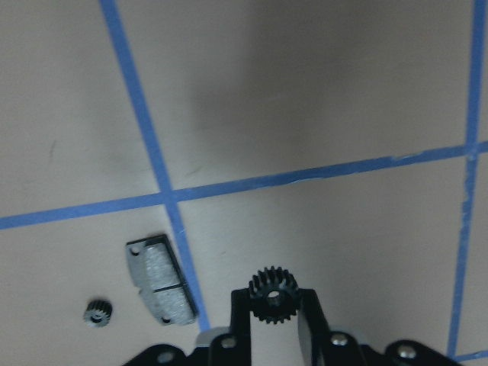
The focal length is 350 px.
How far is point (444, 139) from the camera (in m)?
0.275
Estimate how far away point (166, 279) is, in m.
0.290
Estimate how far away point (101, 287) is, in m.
0.300
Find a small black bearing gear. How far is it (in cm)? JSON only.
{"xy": [273, 289], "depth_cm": 14.8}
